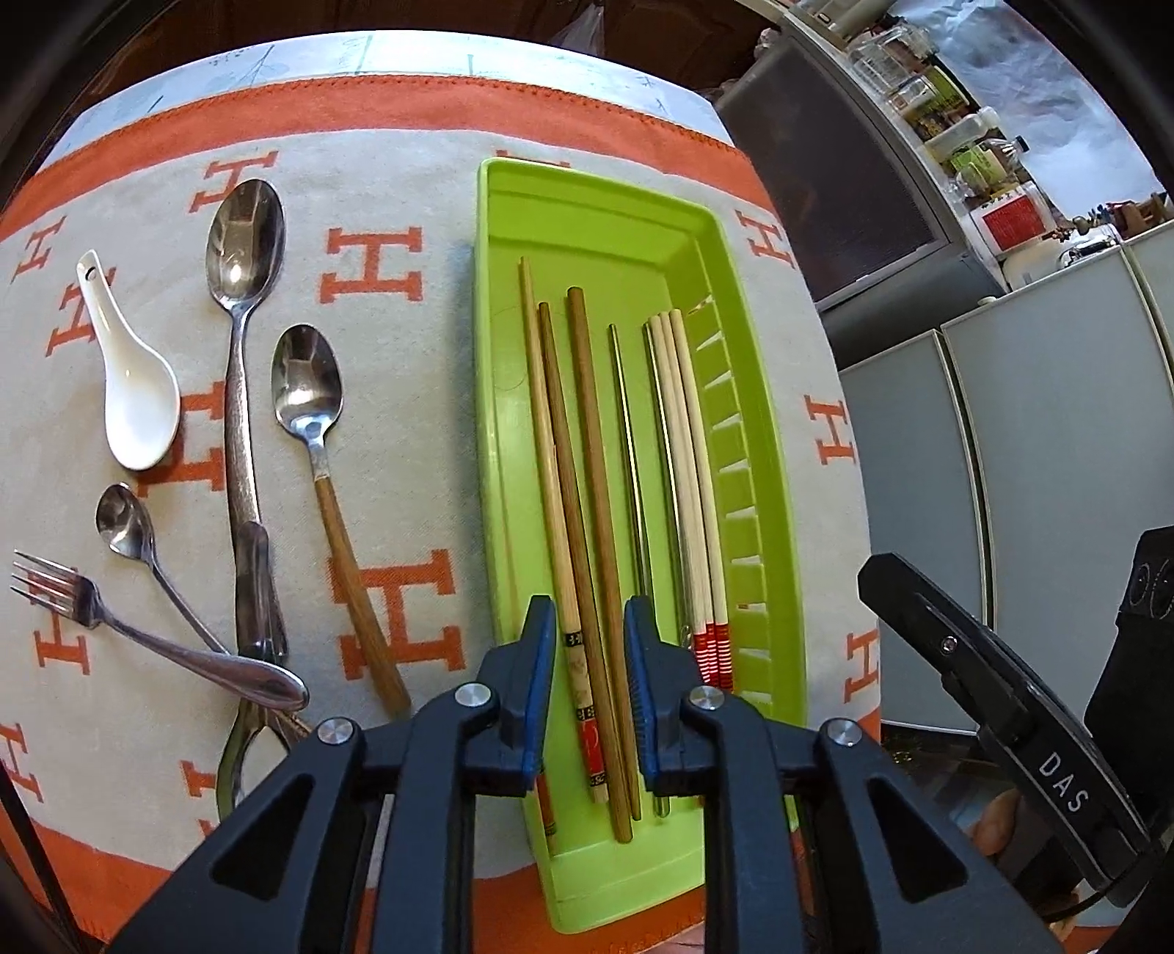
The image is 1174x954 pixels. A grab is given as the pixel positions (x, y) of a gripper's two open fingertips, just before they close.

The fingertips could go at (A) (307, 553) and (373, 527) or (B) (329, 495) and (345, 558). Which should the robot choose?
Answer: A

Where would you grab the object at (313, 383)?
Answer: [[295, 519], [371, 500]]

